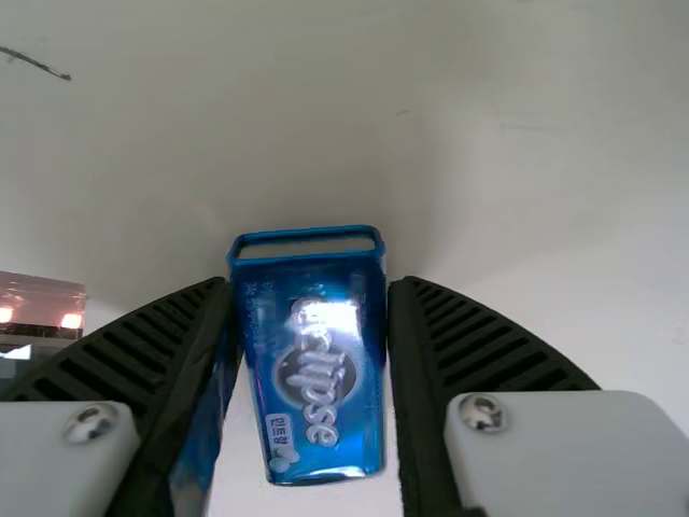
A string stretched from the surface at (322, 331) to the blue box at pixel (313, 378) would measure 1.4 cm.
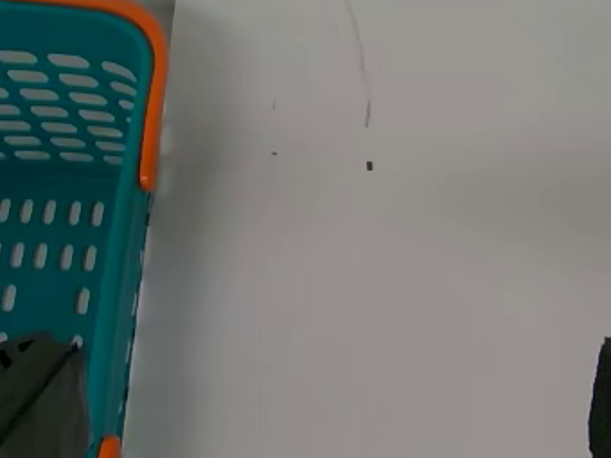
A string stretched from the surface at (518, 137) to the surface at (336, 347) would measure 17.5 cm.
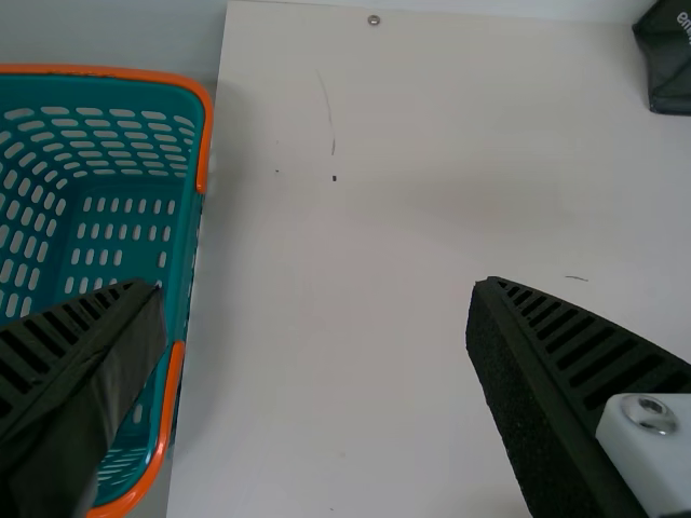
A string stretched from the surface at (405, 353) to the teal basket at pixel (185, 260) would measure 20.4 cm.
